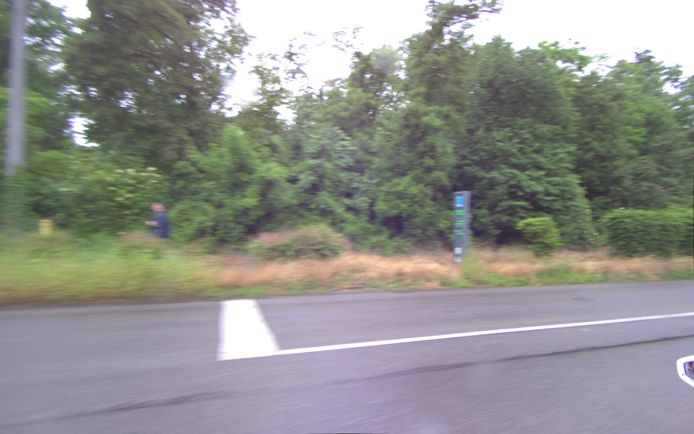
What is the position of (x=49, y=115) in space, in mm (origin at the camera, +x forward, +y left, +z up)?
(31020, 26147, 8751)

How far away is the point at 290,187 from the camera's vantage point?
14039 millimetres

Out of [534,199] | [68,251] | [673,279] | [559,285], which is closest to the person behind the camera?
[68,251]

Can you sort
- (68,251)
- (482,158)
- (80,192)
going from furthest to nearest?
(482,158)
(80,192)
(68,251)

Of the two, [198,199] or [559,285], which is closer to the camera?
[559,285]

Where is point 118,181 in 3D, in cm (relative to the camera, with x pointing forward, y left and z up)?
(1382, 899, 143)

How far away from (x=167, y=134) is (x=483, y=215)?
14.6 m

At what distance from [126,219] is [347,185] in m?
9.13

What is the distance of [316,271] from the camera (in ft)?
26.0

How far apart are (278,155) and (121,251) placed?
370 inches

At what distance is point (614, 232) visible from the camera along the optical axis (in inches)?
471

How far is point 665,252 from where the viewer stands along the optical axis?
1264cm

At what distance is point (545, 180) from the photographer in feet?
56.3

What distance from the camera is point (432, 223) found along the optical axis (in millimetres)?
15327

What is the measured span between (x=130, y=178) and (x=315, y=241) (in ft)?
31.2

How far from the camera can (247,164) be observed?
42.1ft

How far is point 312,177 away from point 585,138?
17.0 meters

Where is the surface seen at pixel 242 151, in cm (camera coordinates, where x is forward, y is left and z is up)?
(1238, 373, 227)

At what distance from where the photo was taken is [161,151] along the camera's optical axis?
52.3 ft

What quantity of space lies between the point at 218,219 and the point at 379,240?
20.9 feet

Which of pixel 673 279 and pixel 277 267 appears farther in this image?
pixel 673 279

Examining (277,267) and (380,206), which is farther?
(380,206)

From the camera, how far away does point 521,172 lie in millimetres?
16273
